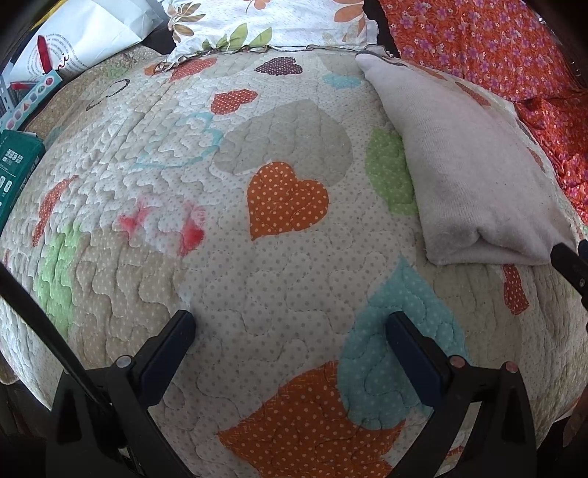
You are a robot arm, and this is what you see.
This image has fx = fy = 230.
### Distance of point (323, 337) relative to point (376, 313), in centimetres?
approx. 3.0 centimeters

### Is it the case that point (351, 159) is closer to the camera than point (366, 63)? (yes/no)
yes

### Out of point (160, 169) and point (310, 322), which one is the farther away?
point (160, 169)

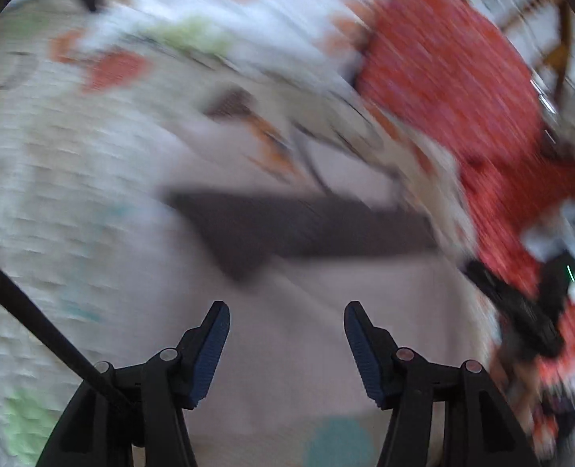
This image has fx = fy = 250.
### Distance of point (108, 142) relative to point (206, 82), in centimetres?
approx. 13.8 centimeters

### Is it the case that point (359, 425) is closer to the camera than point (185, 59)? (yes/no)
yes

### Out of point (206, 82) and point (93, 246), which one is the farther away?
point (206, 82)

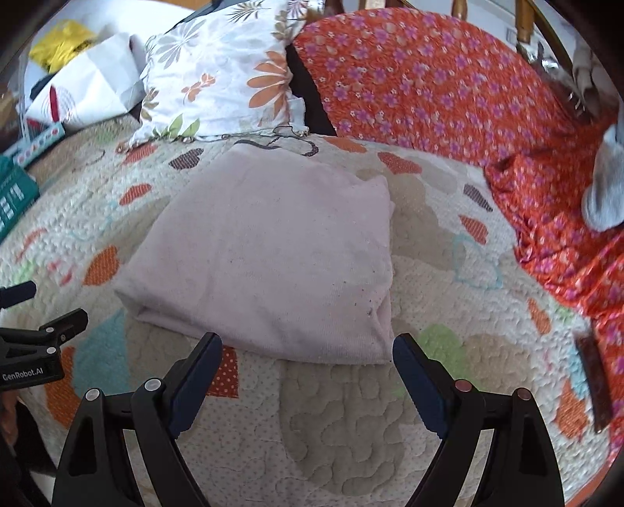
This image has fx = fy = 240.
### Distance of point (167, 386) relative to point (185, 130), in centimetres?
approx. 52.5 centimeters

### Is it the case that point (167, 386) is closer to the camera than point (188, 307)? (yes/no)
yes

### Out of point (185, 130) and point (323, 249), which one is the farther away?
point (185, 130)

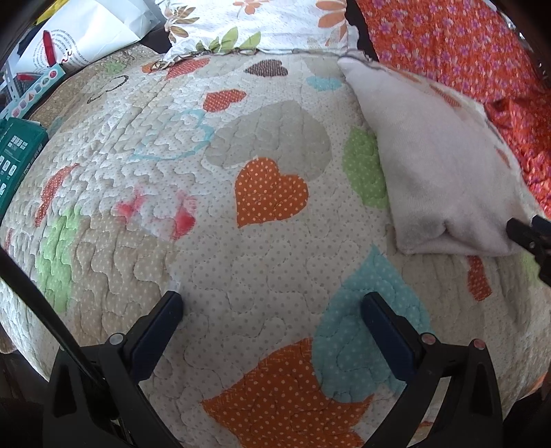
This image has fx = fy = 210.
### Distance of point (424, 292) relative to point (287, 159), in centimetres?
approx. 14.1 centimeters

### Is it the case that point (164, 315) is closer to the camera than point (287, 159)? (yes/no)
yes

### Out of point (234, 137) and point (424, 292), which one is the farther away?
point (234, 137)

